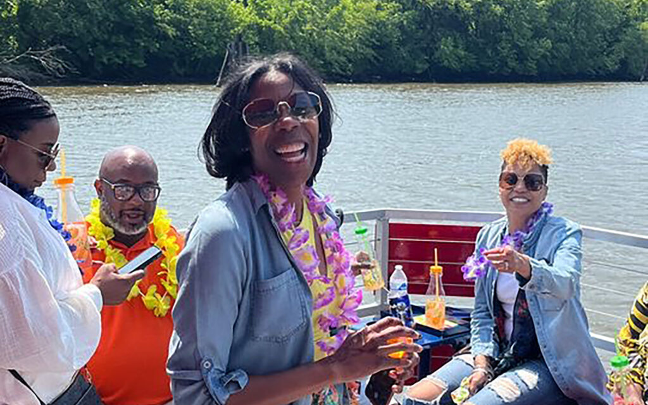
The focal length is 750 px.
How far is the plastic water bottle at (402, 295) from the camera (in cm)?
341.0
